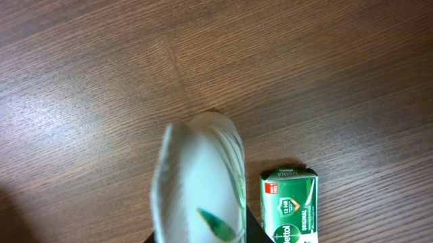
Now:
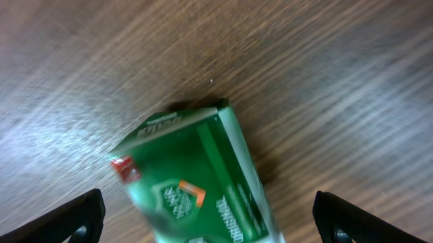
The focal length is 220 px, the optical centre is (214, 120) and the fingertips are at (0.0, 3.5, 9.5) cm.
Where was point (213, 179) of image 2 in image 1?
[304, 201]
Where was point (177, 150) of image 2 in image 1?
[297, 186]
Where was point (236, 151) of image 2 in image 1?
[316, 193]
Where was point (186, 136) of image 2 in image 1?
[302, 182]
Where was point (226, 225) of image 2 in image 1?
[302, 222]
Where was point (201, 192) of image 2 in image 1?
[298, 205]
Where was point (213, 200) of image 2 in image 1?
[301, 210]
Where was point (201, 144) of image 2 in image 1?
[305, 187]
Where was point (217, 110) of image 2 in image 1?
[315, 175]
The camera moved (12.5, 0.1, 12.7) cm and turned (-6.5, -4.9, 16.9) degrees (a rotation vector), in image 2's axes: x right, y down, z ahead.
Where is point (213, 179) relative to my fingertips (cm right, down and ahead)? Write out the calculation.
Same point in image 1: (304, 201)
Lens distortion: small
Corrected for the turn = (304, 201) rotated by (6.5, 4.9, -16.9) degrees = (340, 144)
Shift in x = 340 - 213 = 127 px
Pixels from centre = 340 - 214 = 126 px
Depth = (focal length · move right - pixels from centre · move ahead) / shift = (220 · 12.5 - 126 · 12.7) / 127 = (2750 - 1600.2) / 127 = 1149.8 / 127 = 9.1 cm
Right of the camera = (x - centre x) · depth / focal length = (213 - 214) · 9.1 / 220 = 0.0 cm
Down from the camera = (y - centre y) · depth / focal length = (179 - 120) · 9.1 / 220 = 2.4 cm
Offset = (right, down, depth) - fingertips = (0.0, 2.4, 9.1) - (0.0, 3.5, 9.5) = (0.0, -1.1, -0.4) cm
Would closing now pinch that exact spot? maybe
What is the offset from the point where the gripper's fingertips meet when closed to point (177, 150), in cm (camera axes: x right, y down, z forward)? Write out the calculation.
Same point in image 1: (297, 186)
Lens distortion: small
Corrected for the turn = (297, 186) rotated by (6.5, 4.9, -16.9) degrees = (330, 132)
Shift in x = 330 - 177 = 153 px
Pixels from centre = 330 - 214 = 116 px
Depth = (focal length · move right - pixels from centre · move ahead) / shift = (220 · 12.5 - 116 · 12.7) / 153 = (2750 - 1473.2) / 153 = 1276.8 / 153 = 8.3 cm
Right of the camera = (x - centre x) · depth / focal length = (177 - 214) · 8.3 / 220 = -1.4 cm
Down from the camera = (y - centre y) · depth / focal length = (150 - 120) · 8.3 / 220 = 1.1 cm
Offset = (right, down, depth) - fingertips = (-1.4, 1.1, 8.3) - (0.0, 3.5, 9.5) = (-1.4, -2.4, -1.2) cm
Would closing now pinch that exact spot? no
